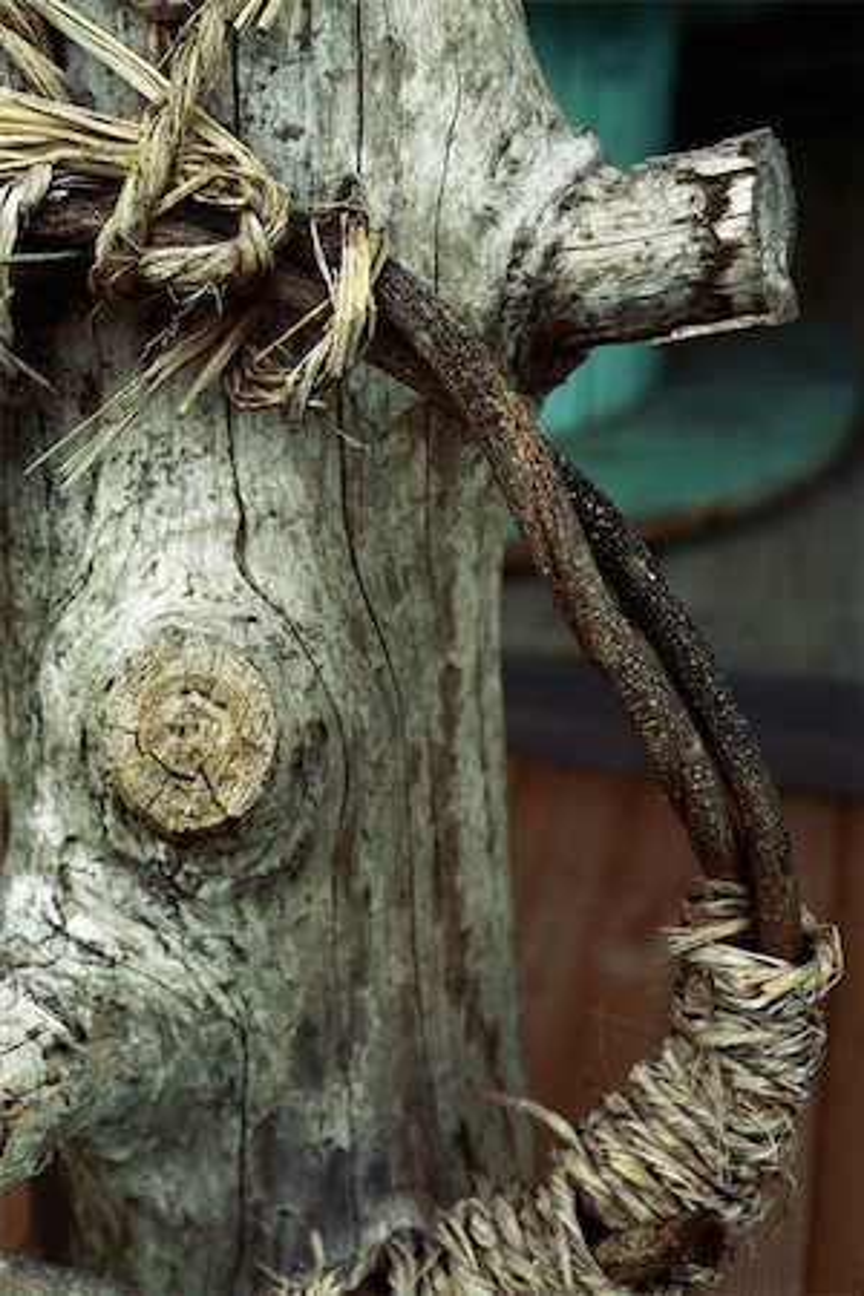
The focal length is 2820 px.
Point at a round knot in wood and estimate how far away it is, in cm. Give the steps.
Position in the image: (188, 732)
Edges: (182, 632), (191, 833)
Size in pixels = sqrt((191 - 182)**2 + (833 - 632)**2) = 201 px
Physical size ~ 4.5 cm
Depth = focal length * physical size / size in pixels = 2820 * 4.5 / 201 = 63.1 cm
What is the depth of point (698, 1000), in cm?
63.7
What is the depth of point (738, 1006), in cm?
62.7
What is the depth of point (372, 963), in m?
0.713
